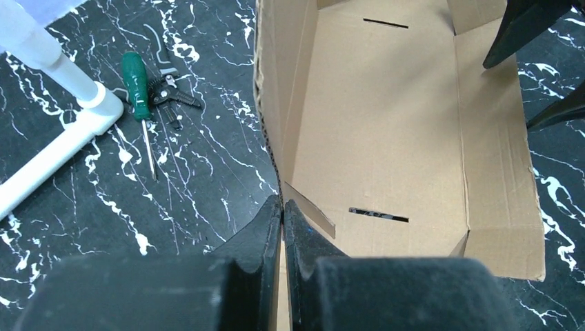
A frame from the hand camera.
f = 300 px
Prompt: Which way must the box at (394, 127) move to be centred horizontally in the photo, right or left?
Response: left

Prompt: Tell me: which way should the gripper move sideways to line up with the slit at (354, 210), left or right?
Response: right

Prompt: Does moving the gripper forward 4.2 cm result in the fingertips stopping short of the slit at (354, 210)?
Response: yes

